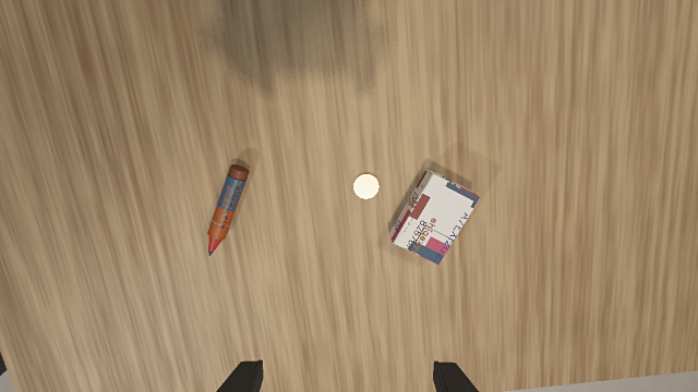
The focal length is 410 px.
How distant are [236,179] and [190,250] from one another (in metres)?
0.087

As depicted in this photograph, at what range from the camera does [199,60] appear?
1.088 feet

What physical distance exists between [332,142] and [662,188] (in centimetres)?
29.8

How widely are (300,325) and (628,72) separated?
0.362 metres

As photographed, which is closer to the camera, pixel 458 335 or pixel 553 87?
pixel 553 87

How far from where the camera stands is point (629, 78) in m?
0.344

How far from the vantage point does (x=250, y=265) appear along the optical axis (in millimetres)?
379

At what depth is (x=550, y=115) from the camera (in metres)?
0.350

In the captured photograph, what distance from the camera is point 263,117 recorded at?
345 millimetres

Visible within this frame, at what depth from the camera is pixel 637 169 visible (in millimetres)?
365

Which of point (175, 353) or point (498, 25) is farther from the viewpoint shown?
point (175, 353)

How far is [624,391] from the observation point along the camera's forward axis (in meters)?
1.375

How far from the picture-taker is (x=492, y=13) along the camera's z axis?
0.328 metres

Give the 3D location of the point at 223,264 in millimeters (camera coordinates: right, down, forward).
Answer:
(-115, 62, 378)

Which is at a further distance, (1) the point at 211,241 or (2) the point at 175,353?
(2) the point at 175,353

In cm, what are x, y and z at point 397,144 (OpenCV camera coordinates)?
(4.1, -4.4, 35.3)

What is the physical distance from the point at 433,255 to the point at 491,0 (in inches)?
8.29
